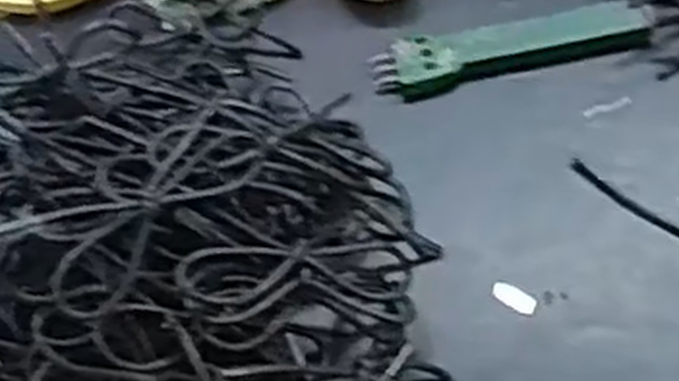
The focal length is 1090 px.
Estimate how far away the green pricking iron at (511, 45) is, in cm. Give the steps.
Edge pixels: (372, 75), (651, 20)
Actual size across the line of sight: about 11.0 cm
Size in pixels = sqrt((651 - 372)^2 + (75 - 20)^2) = 284 px
Distance = focal length * actual size / size in pixels = 1090 * 11.0 / 284 = 42.2 cm
